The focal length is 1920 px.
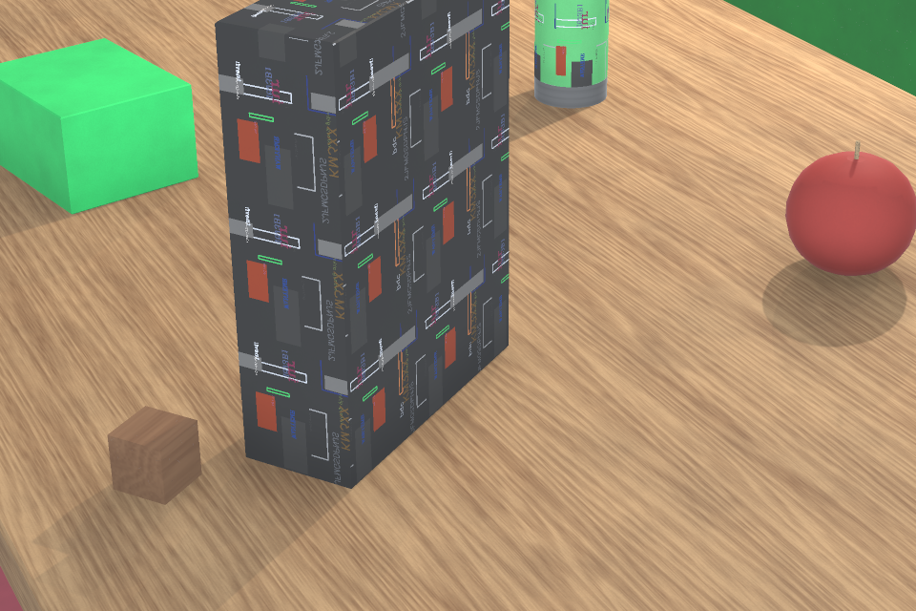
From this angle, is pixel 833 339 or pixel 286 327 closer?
pixel 286 327

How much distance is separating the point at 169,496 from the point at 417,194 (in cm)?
17.7

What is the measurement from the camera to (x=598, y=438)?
91.6 centimetres

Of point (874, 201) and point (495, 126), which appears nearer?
point (495, 126)

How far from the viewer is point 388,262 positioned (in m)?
0.862

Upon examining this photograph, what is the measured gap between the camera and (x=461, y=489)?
0.878 meters

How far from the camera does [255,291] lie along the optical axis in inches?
33.71

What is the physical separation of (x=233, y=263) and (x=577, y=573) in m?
0.205

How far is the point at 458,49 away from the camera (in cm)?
87.6

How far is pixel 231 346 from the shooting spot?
1.001m

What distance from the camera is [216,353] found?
99.4cm

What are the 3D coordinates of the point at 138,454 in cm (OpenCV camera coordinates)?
(-14.3, 6.7, 86.3)

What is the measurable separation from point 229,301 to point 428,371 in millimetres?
171

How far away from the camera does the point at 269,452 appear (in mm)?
894

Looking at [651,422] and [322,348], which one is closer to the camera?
[322,348]

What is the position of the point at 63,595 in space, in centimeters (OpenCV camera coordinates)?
(-16.6, 12.2, 80.8)

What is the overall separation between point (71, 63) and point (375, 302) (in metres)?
0.426

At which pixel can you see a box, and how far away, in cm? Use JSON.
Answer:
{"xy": [94, 125], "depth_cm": 113.6}
